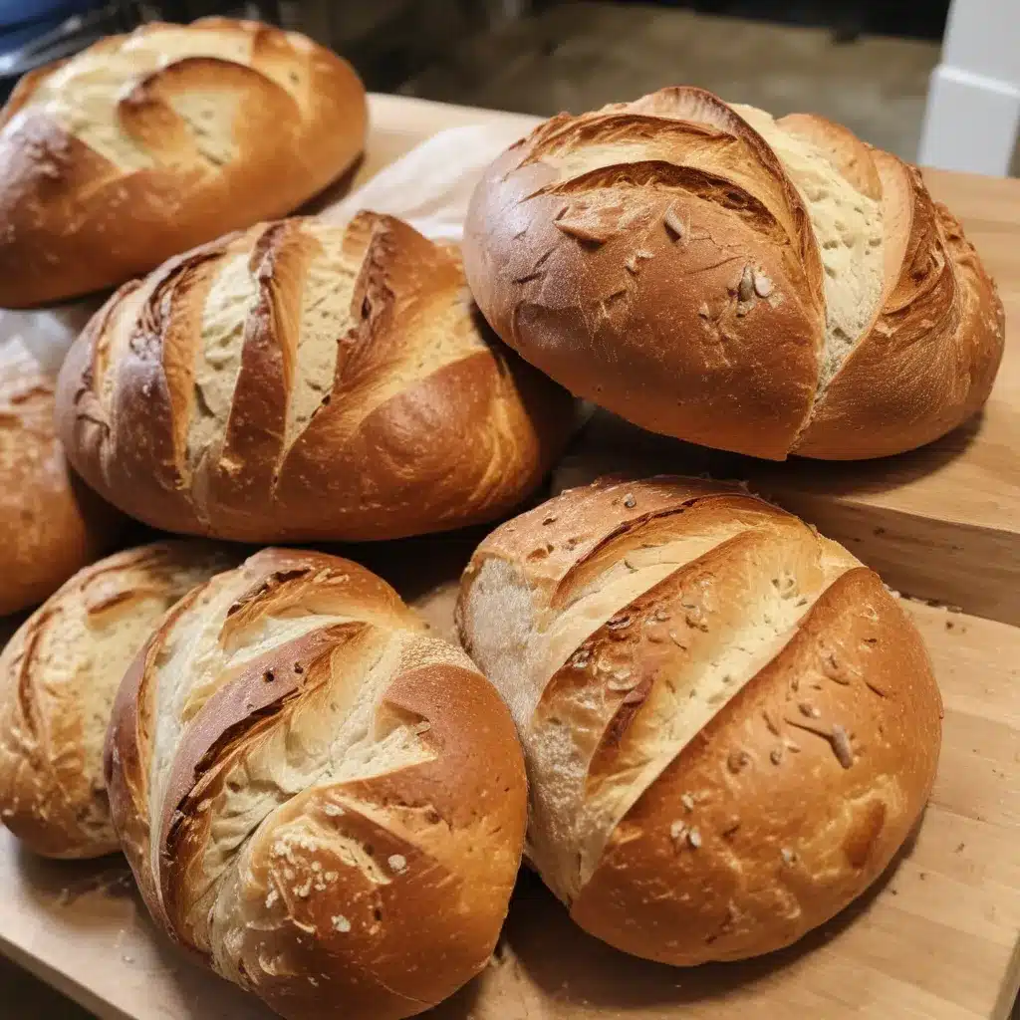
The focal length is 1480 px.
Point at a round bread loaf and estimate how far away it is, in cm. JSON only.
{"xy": [733, 280], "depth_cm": 62.4}
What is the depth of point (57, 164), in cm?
81.3
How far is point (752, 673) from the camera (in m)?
0.57
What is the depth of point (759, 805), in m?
0.56
